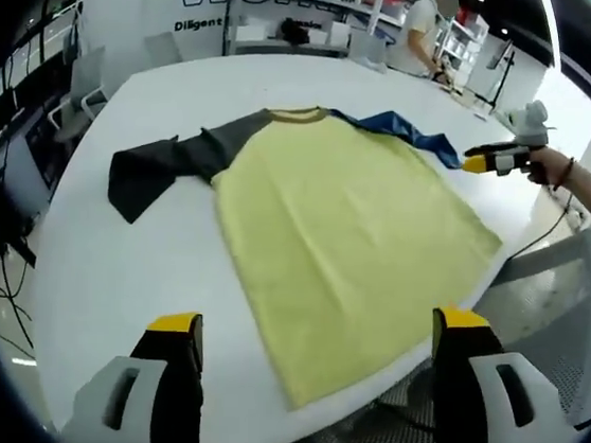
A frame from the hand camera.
Query: What's the front-to-back distance from the spot at (290, 88) to the spot at (207, 55), relative to the camera (cm)?
Result: 131.9
Query: i need the depth for the blue sleeve @ (408, 130)
Use cm.
Result: 40.9
Query: How far is the dark grey sleeve @ (154, 166) located from the blue sleeve @ (408, 130) (cm)?
Result: 47.5
Query: Depth reading at the dark grey sleeve @ (154, 166) (cm)?
Result: 25.7
Query: I'm checking: the spot at (410, 242) further than 10 centimetres from the camera?
Result: Yes.
Query: Say which is more distant from the camera: the spot at (411, 195) or the spot at (425, 246).
Result: spot at (411, 195)
